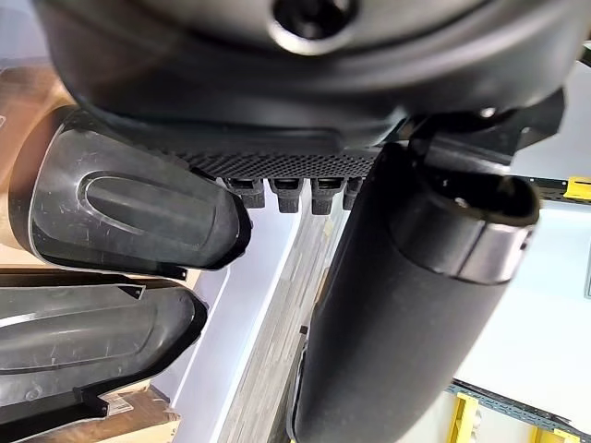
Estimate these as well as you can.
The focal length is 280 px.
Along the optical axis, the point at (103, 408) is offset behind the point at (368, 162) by 0.20 m.
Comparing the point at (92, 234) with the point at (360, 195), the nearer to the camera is the point at (360, 195).
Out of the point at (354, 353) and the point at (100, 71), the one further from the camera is the point at (354, 353).
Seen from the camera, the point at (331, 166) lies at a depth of 0.09 m.
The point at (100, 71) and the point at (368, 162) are 0.07 m apart.
